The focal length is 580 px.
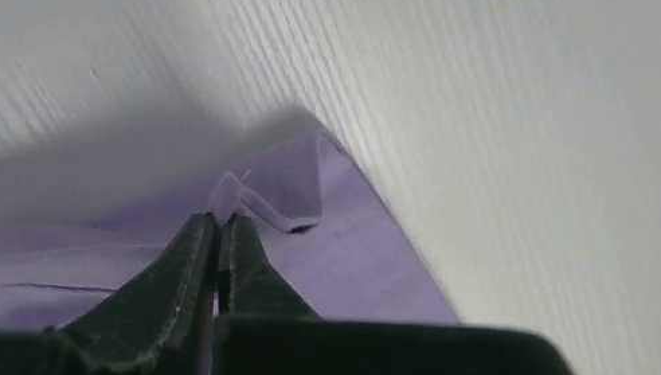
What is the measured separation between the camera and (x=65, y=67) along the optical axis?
0.176 meters

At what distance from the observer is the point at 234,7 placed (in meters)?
0.184

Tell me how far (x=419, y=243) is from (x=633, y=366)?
0.422ft

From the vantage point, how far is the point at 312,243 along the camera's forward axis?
0.219m

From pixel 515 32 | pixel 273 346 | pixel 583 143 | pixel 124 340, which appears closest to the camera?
pixel 273 346

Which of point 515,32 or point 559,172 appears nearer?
point 515,32

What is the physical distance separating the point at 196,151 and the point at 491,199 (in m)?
0.116

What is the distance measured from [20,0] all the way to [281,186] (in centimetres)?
10.7

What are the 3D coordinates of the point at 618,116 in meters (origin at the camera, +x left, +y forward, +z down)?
(-0.107, 0.236, -0.027)

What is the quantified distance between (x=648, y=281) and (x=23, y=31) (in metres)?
0.268

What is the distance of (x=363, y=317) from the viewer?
23.8 cm

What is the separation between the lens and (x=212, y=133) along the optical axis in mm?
198

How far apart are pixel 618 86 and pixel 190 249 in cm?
18.5

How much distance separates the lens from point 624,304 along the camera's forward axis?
0.274m

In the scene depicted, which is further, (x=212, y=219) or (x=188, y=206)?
(x=188, y=206)

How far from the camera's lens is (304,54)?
19.6 cm

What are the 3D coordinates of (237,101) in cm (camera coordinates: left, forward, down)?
(3.2, 19.6, -3.0)

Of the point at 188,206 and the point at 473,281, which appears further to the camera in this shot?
the point at 473,281

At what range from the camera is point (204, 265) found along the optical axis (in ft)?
0.348

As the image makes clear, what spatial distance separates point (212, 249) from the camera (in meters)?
0.117

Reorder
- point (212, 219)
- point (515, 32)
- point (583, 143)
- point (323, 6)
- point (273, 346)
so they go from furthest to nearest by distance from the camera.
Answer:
point (583, 143)
point (515, 32)
point (323, 6)
point (212, 219)
point (273, 346)

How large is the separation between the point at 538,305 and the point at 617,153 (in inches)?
2.76

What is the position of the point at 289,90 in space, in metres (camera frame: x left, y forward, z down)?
(0.015, 0.199, -0.034)
